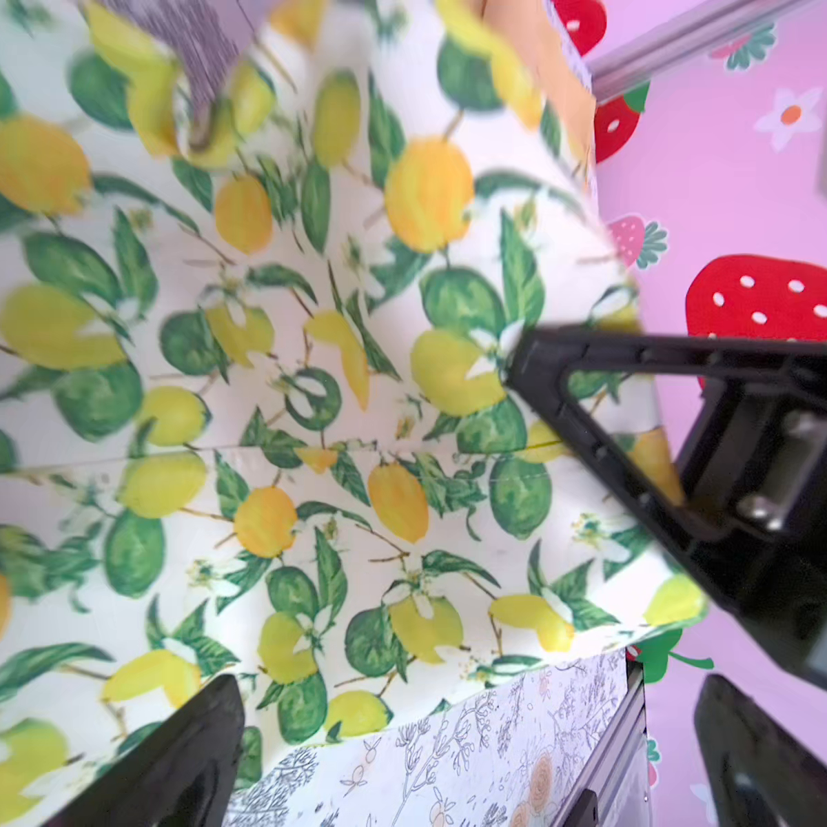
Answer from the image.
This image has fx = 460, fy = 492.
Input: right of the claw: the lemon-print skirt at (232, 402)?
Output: no
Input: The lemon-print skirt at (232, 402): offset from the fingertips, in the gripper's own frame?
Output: left 8.7 centimetres / up 2.1 centimetres / forward 8.9 centimetres
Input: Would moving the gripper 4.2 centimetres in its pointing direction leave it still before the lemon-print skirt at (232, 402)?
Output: yes
